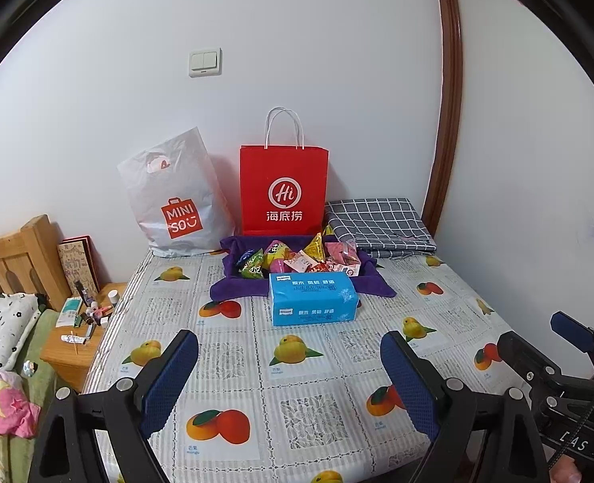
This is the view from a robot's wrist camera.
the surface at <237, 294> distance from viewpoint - 0.479 m
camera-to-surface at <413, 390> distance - 0.073 m
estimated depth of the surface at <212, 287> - 0.468 m
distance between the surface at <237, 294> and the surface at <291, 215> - 0.278 m
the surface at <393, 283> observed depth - 0.563 m
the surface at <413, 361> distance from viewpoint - 0.081 m
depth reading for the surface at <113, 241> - 0.682 m
